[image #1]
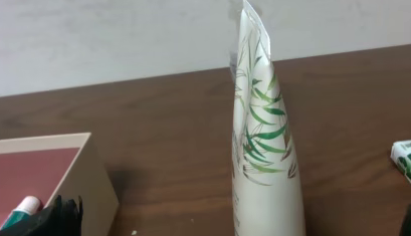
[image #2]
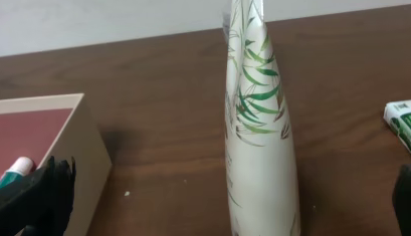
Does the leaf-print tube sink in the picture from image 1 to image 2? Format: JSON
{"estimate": "no"}
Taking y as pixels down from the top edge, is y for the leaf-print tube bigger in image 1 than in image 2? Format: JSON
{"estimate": "yes"}
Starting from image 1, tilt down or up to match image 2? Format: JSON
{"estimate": "down"}
